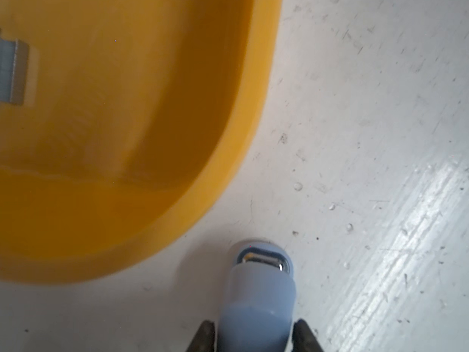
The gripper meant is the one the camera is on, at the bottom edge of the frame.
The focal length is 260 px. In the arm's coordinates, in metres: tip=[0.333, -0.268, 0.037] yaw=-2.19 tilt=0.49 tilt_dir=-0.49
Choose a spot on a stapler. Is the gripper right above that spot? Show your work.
Stapler: pixel (254, 318)
Where the gripper would land: (250, 333)
Gap right in the image ≈ 0.002 m
Gap up in the image ≈ 0.010 m
Image right, in the arm's axes = (cos(yaw), sin(yaw)) = (cos(-2.19), sin(-2.19)) = (-0.580, -0.814)
Image up, in the arm's axes = (-sin(yaw), cos(yaw)) = (0.814, -0.580)
Move = gap right * image right + gap up * image up = 0.002 * (-0.580, -0.814) + 0.010 * (0.814, -0.580) = (0.007, -0.007) m
Target = tip + move = (0.333, -0.268) + (0.007, -0.007) = (0.340, -0.275) m
Length of the move = sqrt(0.007^2 + (-0.007)^2) = 0.010 m
Lined up (within 0.02 m)? 0.010 < 0.02, so yes
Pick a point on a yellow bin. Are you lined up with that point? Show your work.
Yellow bin: pixel (245, 122)
Where the gripper would land: (250, 333)
Gap right in the image ≈ 0.002 m
Gap up in the image ≈ 0.063 m
Image right, in the arm's axes = (cos(yaw), sin(yaw)) = (cos(-2.19), sin(-2.19)) = (-0.580, -0.814)
Image up, in the arm's axes = (-sin(yaw), cos(yaw)) = (0.814, -0.580)
Move = gap right * image right + gap up * image up = 0.002 * (-0.580, -0.814) + 0.063 * (0.814, -0.580) = (0.050, -0.038) m
Target = tip + move = (0.333, -0.268) + (0.050, -0.038) = (0.383, -0.306) m
Length of the move = sqrt(0.050^2 + (-0.038)^2) = 0.063 m
Lined up (within 0.02 m)? 0.063 >= 0.02, so no
